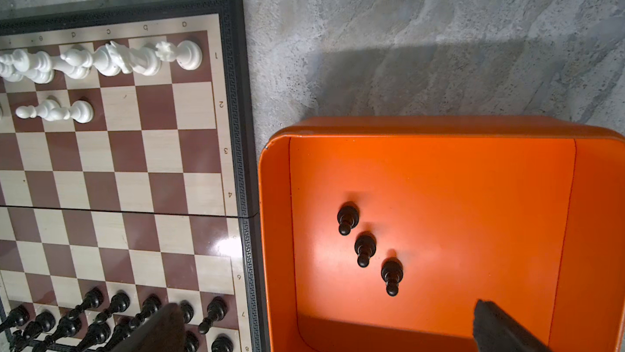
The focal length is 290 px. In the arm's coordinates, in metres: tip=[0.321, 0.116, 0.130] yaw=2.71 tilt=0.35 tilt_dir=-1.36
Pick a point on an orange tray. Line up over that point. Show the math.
Orange tray: at (505, 204)
Spot straight below the gripper: (359, 193)
Error right in the image: about 0.095 m
Error up in the image: about -0.001 m
Image right, in the arm's axes = (cos(yaw), sin(yaw)) = (cos(2.71), sin(2.71)) = (-0.908, 0.418)
Image up, in the arm's axes = (-sin(yaw), cos(yaw)) = (-0.418, -0.908)
Move = error right * image right + error up * image up = 0.095 * (-0.908, 0.418) + (-0.001) * (-0.418, -0.908) = (-0.086, 0.041) m
Goal = tip + move = (0.321, 0.116) + (-0.086, 0.041) = (0.235, 0.157) m
Length of the move = sqrt((-0.086)^2 + 0.041^2) = 0.095 m
Lined up before moving (within 0.02 m)? 0.095 >= 0.02, so no
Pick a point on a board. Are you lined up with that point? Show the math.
Board: at (116, 203)
Spot straight below the gripper: (359, 193)
Error right in the image: about -0.197 m
Error up in the image: about -0.017 m
Image right, in the arm's axes = (cos(yaw), sin(yaw)) = (cos(2.71), sin(2.71)) = (-0.908, 0.418)
Image up, in the arm's axes = (-sin(yaw), cos(yaw)) = (-0.418, -0.908)
Move = error right * image right + error up * image up = -0.197 * (-0.908, 0.418) + (-0.017) * (-0.418, -0.908) = (0.186, -0.067) m
Goal = tip + move = (0.321, 0.116) + (0.186, -0.067) = (0.507, 0.049) m
Length of the move = sqrt(0.186^2 + (-0.067)^2) = 0.198 m
Lined up (within 0.02 m)? 0.198 >= 0.02, so no
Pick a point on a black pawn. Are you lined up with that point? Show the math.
Black pawn: at (17, 317)
Spot straight below the gripper: (359, 193)
Error right in the image: about -0.325 m
Error up in the image: about -0.133 m
Image right, in the arm's axes = (cos(yaw), sin(yaw)) = (cos(2.71), sin(2.71)) = (-0.908, 0.418)
Image up, in the arm's axes = (-sin(yaw), cos(yaw)) = (-0.418, -0.908)
Move = error right * image right + error up * image up = -0.325 * (-0.908, 0.418) + (-0.133) * (-0.418, -0.908) = (0.351, -0.015) m
Goal = tip + move = (0.321, 0.116) + (0.351, -0.015) = (0.672, 0.101) m
Length of the move = sqrt(0.351^2 + (-0.015)^2) = 0.351 m
Lined up (within 0.02 m)? 0.351 >= 0.02, so no
